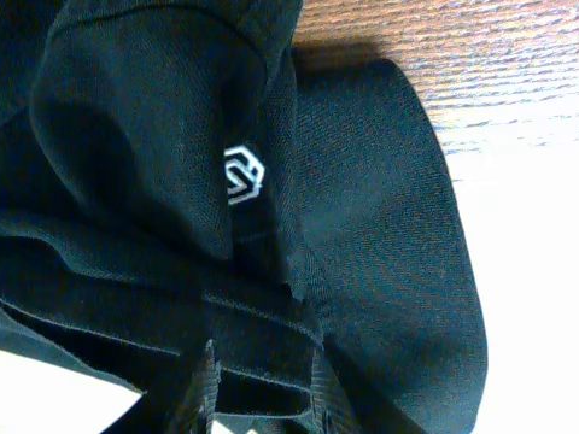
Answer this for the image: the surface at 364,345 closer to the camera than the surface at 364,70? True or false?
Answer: false
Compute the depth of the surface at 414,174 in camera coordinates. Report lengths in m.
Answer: about 0.138 m
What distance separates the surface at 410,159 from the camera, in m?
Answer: about 0.136 m
